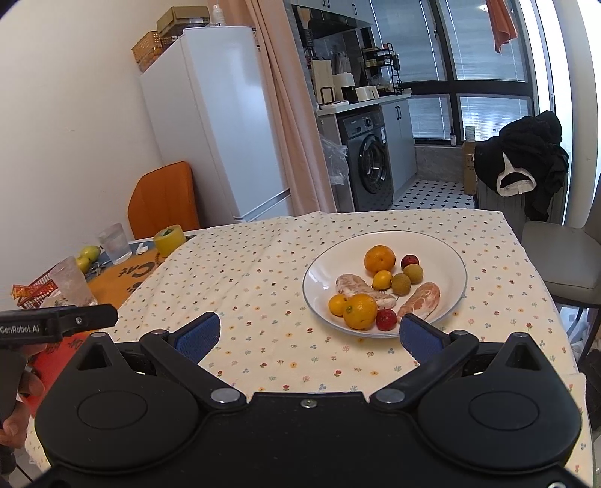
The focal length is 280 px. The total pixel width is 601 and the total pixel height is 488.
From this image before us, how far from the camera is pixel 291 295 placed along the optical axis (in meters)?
0.39

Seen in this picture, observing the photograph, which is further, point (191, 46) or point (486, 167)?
point (486, 167)

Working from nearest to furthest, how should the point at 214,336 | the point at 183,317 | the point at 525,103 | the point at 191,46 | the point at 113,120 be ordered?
the point at 214,336
the point at 183,317
the point at 191,46
the point at 113,120
the point at 525,103

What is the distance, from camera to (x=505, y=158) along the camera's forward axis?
2.853ft

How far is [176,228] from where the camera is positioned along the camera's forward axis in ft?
2.08

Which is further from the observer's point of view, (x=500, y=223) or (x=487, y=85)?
(x=487, y=85)

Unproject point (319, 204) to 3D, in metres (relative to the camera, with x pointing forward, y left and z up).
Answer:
(1.423, -0.054, 0.227)

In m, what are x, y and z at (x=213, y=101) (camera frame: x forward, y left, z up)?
(0.944, 0.373, 0.574)

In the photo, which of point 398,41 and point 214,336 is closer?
point 214,336

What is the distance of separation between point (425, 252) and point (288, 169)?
1.04m

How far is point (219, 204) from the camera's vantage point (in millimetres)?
1176

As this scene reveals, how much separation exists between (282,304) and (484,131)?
104.92 inches

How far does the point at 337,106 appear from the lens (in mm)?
1522

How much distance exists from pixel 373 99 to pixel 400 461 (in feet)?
7.03

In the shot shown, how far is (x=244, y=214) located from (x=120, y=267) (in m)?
0.60

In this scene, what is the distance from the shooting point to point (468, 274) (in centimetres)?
34.0

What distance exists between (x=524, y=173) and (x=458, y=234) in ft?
2.47

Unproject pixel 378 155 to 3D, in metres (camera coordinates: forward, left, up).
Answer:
(1.955, -0.518, 0.690)

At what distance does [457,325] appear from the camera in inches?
10.83

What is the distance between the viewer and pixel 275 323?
0.35 m

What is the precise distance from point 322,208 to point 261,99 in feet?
2.08

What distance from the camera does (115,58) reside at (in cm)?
93.3

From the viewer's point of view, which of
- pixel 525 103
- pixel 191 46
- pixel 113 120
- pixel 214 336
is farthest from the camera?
pixel 525 103
